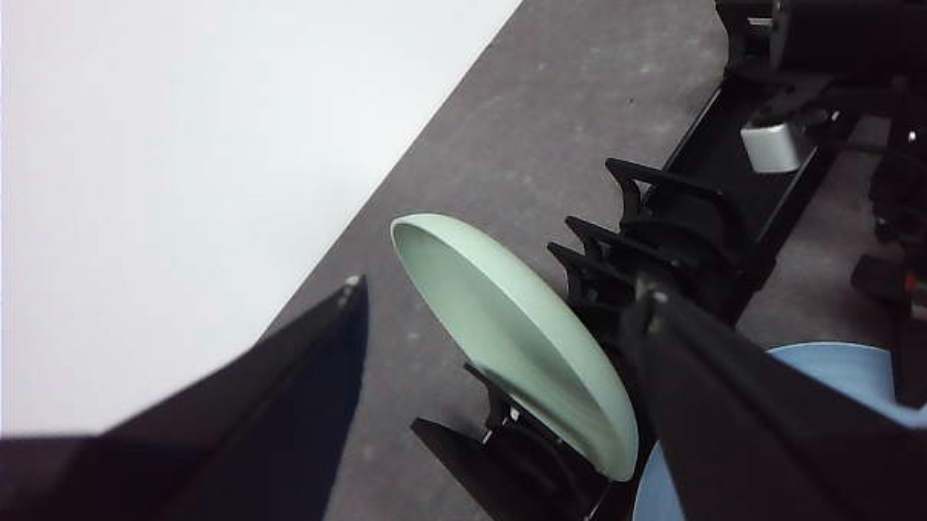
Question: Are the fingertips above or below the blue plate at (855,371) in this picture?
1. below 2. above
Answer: 2.

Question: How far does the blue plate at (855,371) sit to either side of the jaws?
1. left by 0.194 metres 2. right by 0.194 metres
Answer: 2.

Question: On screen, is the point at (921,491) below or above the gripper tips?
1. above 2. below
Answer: 2.

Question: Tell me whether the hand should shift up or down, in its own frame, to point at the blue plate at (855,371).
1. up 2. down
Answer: 2.

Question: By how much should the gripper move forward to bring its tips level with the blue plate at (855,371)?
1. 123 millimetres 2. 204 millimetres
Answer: 2.

